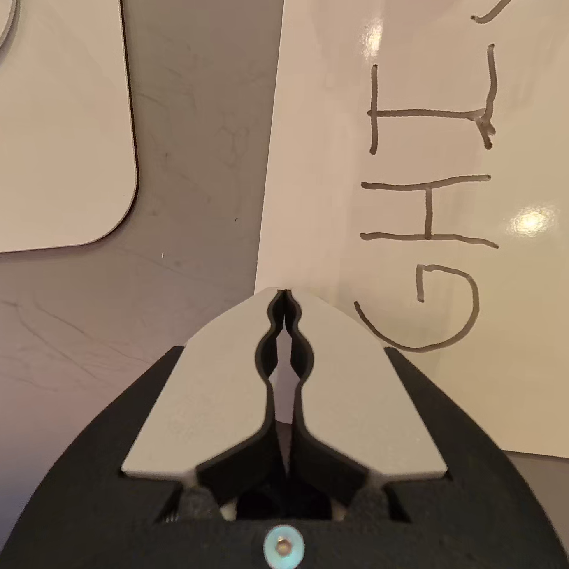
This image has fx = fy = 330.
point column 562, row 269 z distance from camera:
14.2cm
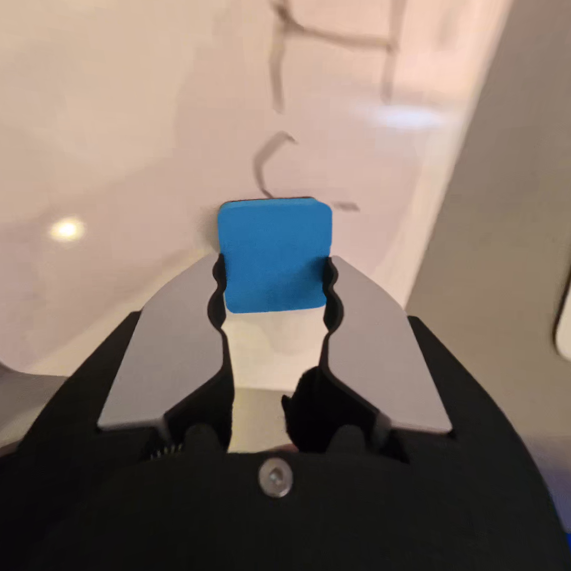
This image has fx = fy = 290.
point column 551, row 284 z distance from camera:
17.8cm
